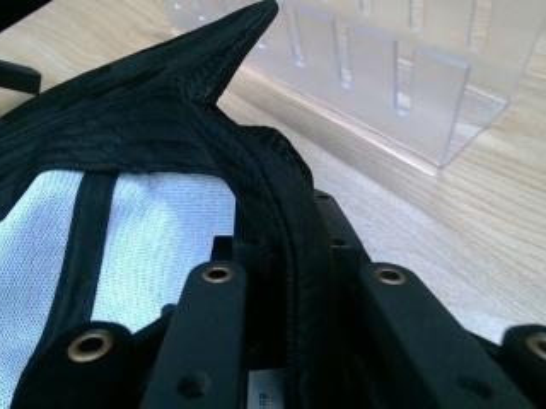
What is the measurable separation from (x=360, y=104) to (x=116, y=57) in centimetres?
25.1

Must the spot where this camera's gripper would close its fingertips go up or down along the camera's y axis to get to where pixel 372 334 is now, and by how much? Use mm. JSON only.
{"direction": "down", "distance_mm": 17}

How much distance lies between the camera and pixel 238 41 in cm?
16.0

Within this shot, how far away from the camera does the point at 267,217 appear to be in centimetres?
9.0

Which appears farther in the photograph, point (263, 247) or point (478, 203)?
point (478, 203)

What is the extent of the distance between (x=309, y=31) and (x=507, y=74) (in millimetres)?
114

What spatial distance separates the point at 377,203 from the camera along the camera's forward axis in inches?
8.08

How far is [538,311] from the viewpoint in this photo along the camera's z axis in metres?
0.163

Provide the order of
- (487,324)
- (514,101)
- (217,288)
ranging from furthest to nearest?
(514,101)
(487,324)
(217,288)

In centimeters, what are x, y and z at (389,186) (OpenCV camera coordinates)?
(6.5, -1.0, 21.0)

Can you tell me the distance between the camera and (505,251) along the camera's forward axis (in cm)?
17.9

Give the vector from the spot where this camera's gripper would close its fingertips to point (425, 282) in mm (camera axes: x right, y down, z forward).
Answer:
(69, 30, 65)

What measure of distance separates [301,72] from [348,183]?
85 millimetres

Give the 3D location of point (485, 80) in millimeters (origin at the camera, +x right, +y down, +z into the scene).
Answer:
(126, -74, 227)

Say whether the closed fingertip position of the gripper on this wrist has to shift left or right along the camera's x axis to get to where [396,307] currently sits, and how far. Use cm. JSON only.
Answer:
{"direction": "right", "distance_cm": 1.9}

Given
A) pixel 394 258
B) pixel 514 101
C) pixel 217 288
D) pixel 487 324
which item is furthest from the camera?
pixel 514 101

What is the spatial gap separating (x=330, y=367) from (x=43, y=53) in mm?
449

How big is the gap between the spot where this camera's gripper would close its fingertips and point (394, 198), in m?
0.113

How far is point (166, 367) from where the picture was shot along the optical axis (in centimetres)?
5.0

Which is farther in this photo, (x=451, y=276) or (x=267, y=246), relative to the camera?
(x=451, y=276)

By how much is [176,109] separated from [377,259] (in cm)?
11.9

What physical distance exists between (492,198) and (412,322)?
0.531 ft

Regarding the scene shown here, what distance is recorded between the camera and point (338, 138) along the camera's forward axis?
23.7cm

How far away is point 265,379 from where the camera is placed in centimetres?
7.6

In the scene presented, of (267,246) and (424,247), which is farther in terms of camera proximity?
(424,247)

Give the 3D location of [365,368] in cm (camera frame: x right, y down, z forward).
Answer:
(1.6, 2.9, 6.7)

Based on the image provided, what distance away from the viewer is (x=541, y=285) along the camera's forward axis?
0.552 ft
